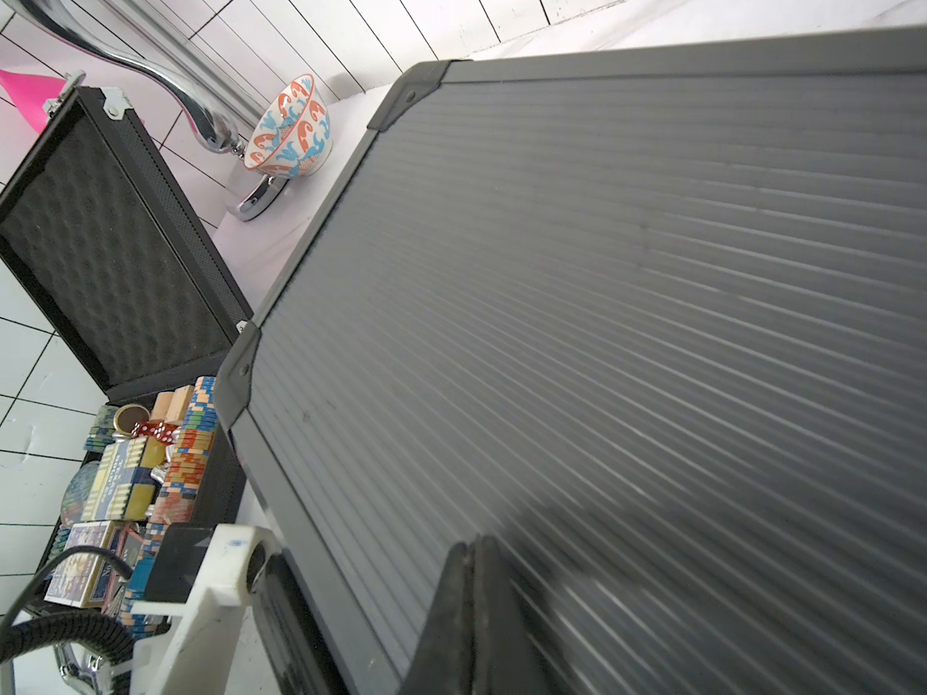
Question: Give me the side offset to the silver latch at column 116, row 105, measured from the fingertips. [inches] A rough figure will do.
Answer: 11 to the left

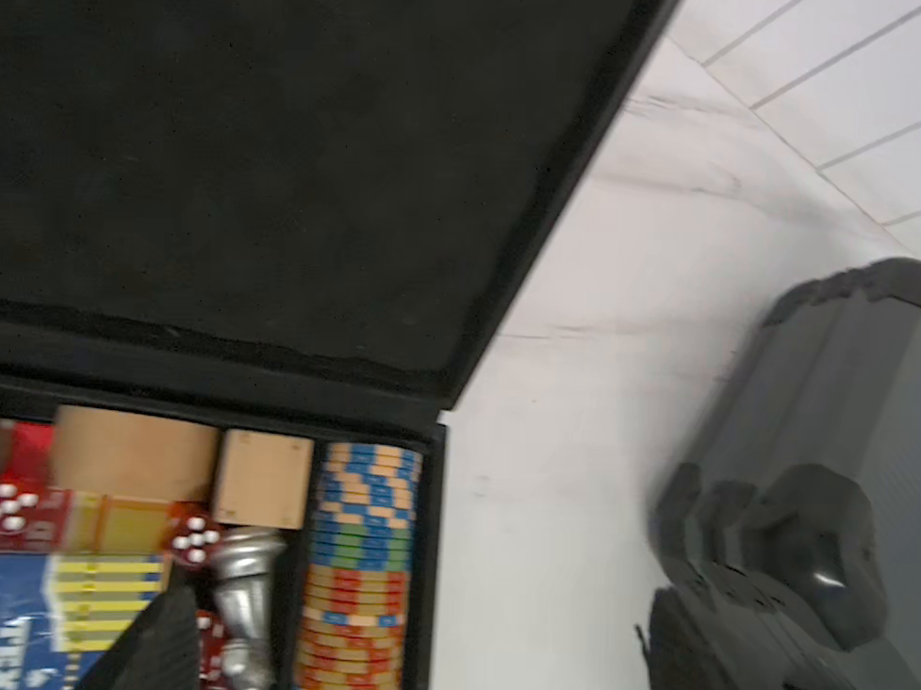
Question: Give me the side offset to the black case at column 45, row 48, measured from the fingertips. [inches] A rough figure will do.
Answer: 4 to the left

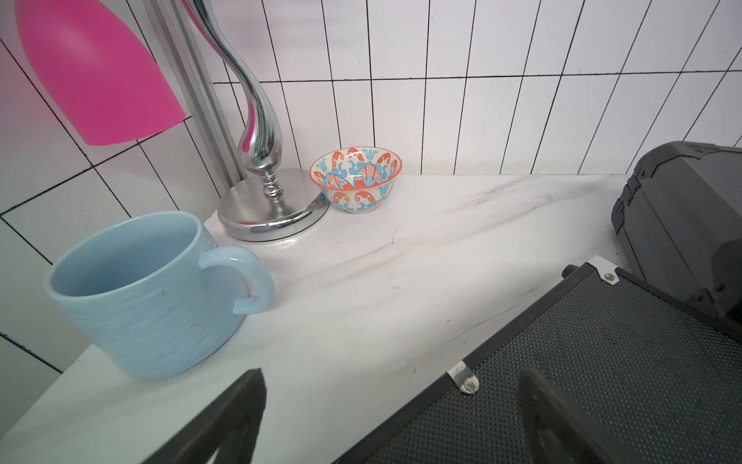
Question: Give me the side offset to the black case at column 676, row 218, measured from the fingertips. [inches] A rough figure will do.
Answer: 10 to the right

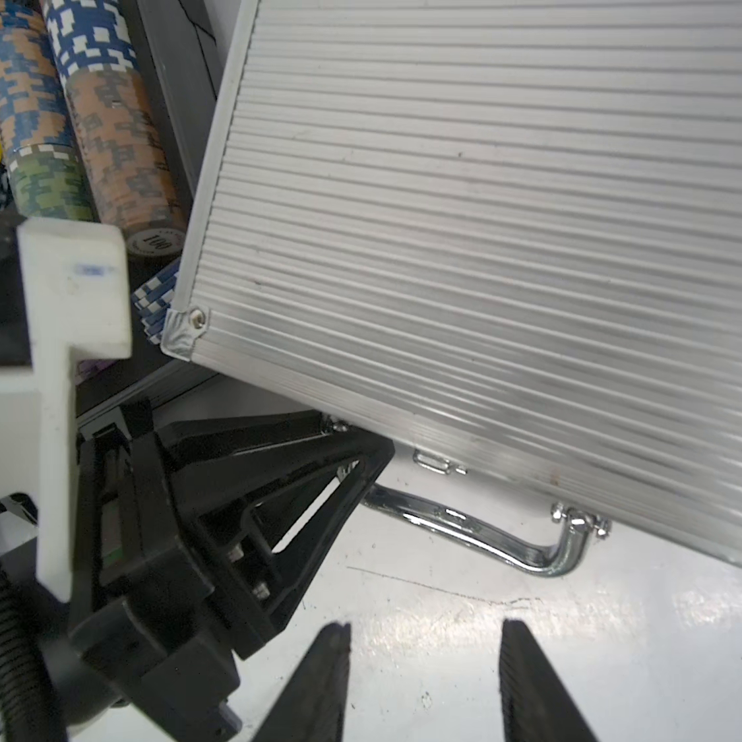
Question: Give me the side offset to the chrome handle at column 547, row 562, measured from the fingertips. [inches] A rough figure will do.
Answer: 2 to the right

